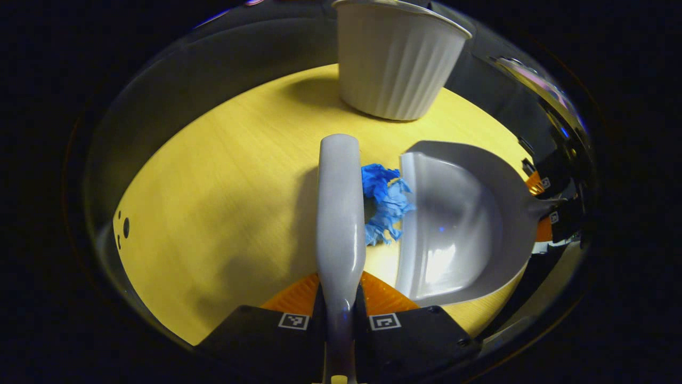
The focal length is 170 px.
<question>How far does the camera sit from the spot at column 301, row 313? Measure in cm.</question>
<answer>About 7.2 cm</answer>
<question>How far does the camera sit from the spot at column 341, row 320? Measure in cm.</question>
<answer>About 8.0 cm</answer>
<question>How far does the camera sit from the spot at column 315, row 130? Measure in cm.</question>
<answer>About 22.6 cm</answer>
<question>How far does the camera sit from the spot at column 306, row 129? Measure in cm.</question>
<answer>About 22.7 cm</answer>
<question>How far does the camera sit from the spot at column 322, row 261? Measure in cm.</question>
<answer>About 10.0 cm</answer>
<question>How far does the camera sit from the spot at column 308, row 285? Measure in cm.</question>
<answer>About 10.4 cm</answer>
